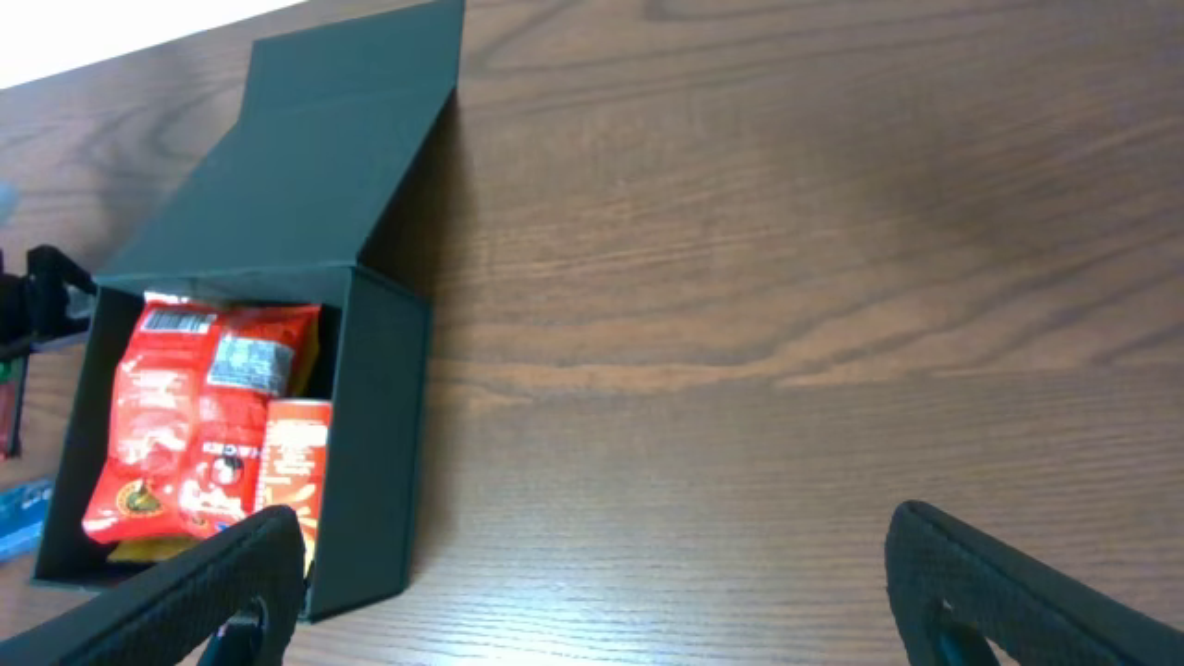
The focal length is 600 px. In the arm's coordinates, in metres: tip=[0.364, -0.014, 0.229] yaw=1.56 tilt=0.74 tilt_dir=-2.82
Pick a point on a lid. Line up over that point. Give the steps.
Lid: at (278, 204)
Spot straight below the gripper: (721, 511)
Gap right in the image ≈ -0.262 m
Gap up in the image ≈ 0.185 m
Image right, in the arm's axes = (cos(yaw), sin(yaw)) = (cos(1.56), sin(1.56)) = (0.011, 1.000)
Image up, in the arm's axes = (-sin(yaw), cos(yaw)) = (-1.000, 0.011)
Move = gap right × image right + gap up × image up = -0.262 × (0.011, 1.000) + 0.185 × (-1.000, 0.011) = (-0.188, -0.260) m
Target = tip + move = (0.364, -0.014) + (-0.188, -0.260) = (0.176, -0.274) m
Length of the move = √((-0.188)² + (-0.260)²) = 0.321 m
Lined up before the move (within 0.02 m)? 0.321 ≥ 0.02, so no
